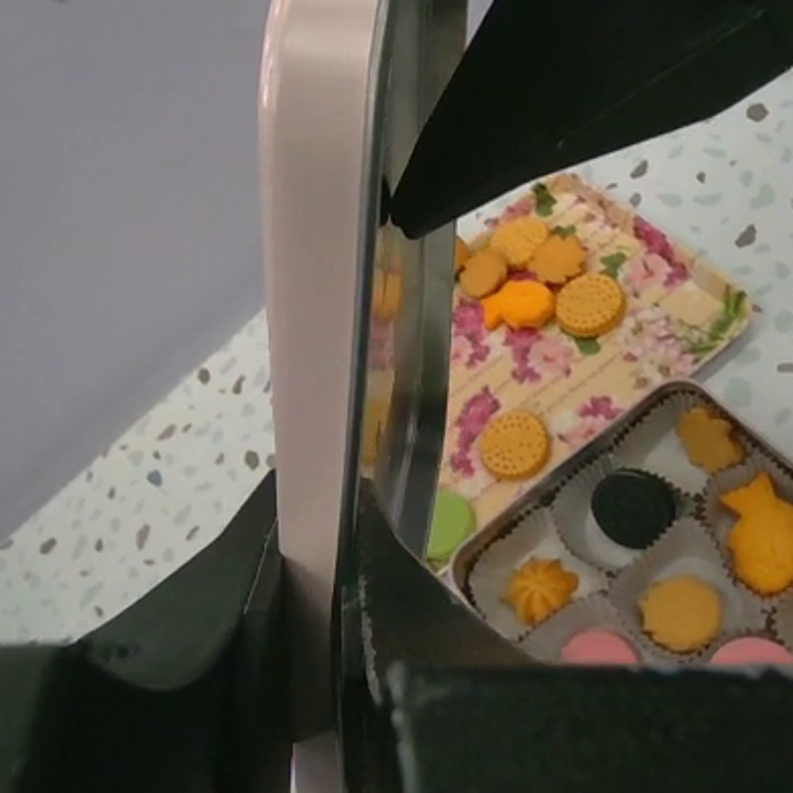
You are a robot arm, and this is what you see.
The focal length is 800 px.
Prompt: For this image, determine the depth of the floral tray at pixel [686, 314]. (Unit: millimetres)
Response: about 523 millimetres

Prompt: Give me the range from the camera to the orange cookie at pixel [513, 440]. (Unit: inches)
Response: about 20.6 inches

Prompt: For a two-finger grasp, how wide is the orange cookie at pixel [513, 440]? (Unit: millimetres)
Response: about 47 millimetres

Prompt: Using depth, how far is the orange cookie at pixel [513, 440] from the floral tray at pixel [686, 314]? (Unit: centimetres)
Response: about 14.2 centimetres

